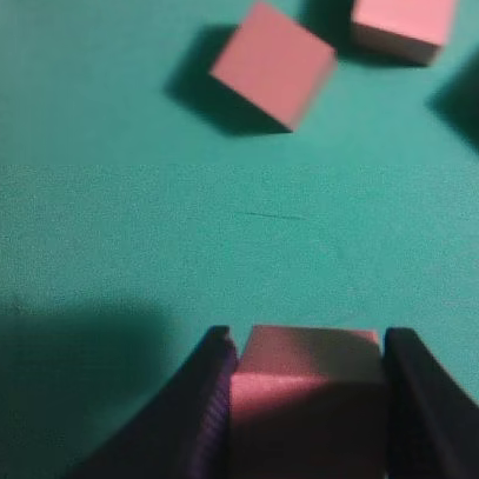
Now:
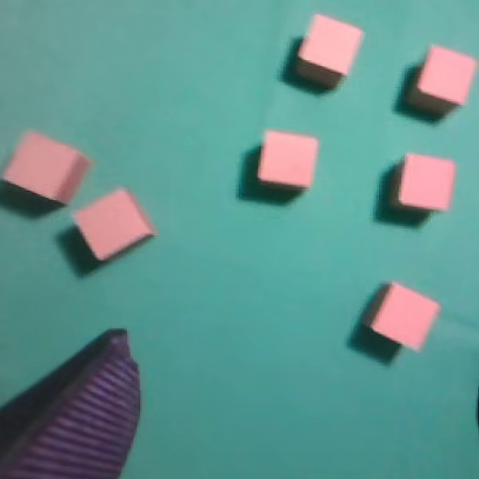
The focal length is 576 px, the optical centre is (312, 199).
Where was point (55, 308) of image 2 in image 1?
[467, 301]
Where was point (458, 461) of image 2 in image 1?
out of view
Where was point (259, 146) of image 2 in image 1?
out of view
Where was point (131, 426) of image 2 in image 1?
on the gripper
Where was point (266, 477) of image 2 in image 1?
out of view
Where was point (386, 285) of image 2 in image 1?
out of view
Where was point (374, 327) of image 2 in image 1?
out of view
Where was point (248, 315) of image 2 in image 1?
out of view
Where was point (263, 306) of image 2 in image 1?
out of view
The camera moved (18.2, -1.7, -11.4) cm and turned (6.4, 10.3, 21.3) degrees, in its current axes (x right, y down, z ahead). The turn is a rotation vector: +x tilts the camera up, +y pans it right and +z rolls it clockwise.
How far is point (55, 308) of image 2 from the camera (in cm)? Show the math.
In image 1: (467, 301)
Lens distortion: small
Corrected for the turn = (467, 301) rotated by (-6.4, -10.3, -21.3) degrees = (402, 318)
Disparity in x = 402 - 55 = 347 px
Pixels from centre = 402 - 312 = 90 px
Depth = (focal length * move right - pixels from centre * move ahead) / disparity = (576 * 18.2 - 90 * (-11.4)) / 347 = (10483.2 - (-1026)) / 347 = 11509.2 / 347 = 33.2 cm
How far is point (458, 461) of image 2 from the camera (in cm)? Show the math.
In image 1: out of view, so can't triangulate
Depth: about 35.6 cm
